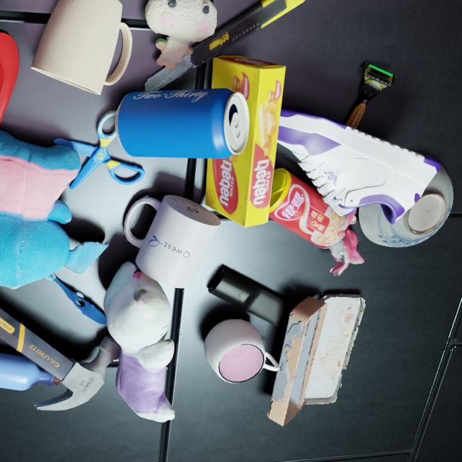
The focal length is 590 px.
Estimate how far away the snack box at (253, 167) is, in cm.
74.2
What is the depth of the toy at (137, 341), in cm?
81.7
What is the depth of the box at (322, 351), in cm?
95.3
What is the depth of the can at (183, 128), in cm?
69.3
